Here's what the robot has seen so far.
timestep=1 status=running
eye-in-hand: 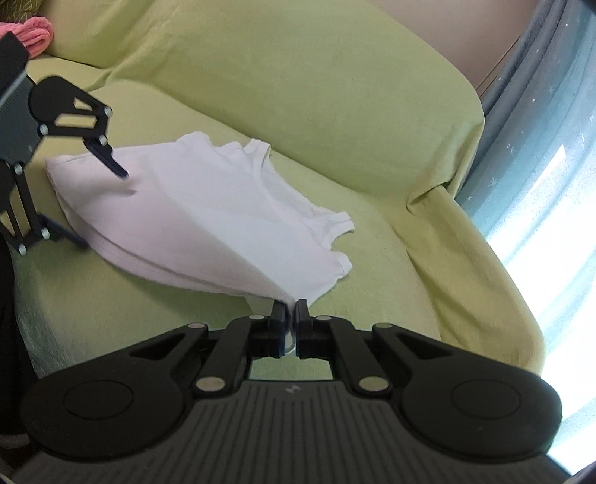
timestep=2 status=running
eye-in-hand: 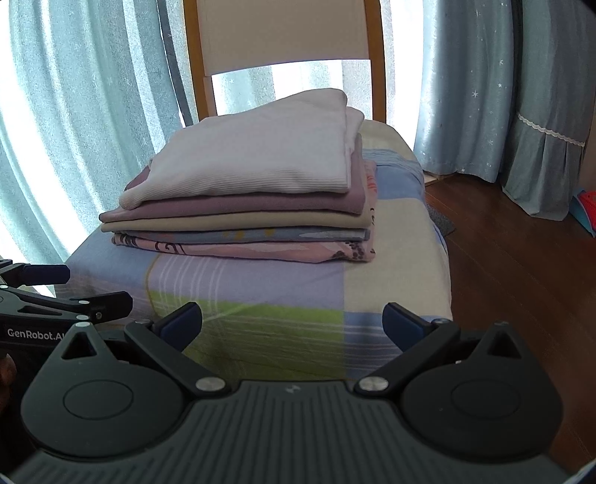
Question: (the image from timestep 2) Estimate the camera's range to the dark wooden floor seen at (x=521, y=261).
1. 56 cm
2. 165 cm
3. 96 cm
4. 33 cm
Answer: 1

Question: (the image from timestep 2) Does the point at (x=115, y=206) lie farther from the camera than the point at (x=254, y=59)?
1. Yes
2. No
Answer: 1

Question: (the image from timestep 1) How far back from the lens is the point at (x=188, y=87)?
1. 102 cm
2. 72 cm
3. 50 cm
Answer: 3

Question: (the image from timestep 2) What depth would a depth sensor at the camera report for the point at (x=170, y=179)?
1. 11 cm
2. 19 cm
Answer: 2

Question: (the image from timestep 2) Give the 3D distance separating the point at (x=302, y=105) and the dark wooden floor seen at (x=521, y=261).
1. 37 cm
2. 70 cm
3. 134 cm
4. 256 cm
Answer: 2

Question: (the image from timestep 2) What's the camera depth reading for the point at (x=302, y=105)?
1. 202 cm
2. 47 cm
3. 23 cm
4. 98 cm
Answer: 3

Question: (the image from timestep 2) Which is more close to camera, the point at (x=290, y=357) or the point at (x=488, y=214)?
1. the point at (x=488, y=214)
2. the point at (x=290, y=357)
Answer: 2

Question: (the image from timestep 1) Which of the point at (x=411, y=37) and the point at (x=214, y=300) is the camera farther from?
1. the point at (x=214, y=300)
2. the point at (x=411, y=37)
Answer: 2

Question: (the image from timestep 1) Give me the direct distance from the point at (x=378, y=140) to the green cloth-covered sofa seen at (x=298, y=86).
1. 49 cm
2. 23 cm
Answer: 2

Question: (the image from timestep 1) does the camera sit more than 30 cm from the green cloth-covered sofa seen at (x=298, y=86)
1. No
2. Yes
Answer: 2

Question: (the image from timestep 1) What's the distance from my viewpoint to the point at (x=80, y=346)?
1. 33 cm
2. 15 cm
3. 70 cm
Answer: 2

